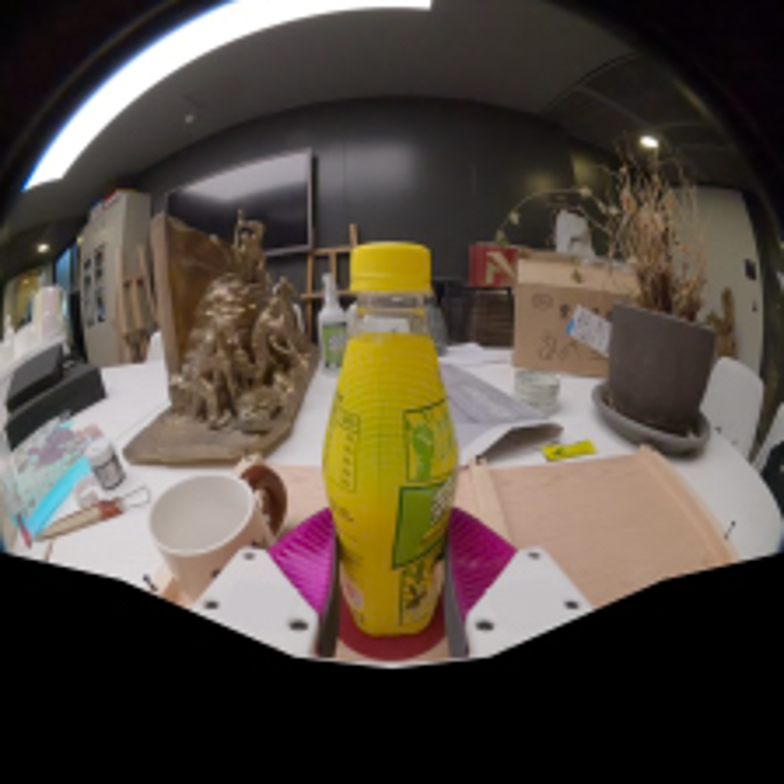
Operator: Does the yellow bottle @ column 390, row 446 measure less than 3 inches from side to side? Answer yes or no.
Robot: Yes.
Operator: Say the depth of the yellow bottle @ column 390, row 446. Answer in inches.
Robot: Maybe 3.9 inches.
